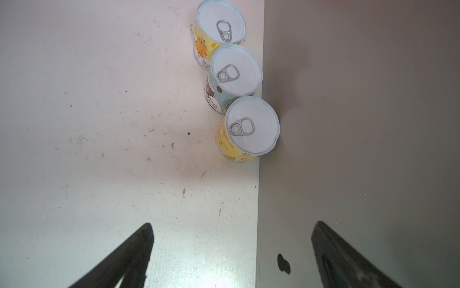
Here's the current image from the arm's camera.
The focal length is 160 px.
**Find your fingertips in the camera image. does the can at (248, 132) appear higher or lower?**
higher

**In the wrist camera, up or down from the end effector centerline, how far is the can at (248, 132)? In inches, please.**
up: 0.2 in

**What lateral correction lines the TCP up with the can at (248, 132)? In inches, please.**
right: 0.9 in

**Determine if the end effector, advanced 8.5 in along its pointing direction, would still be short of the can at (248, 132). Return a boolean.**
false

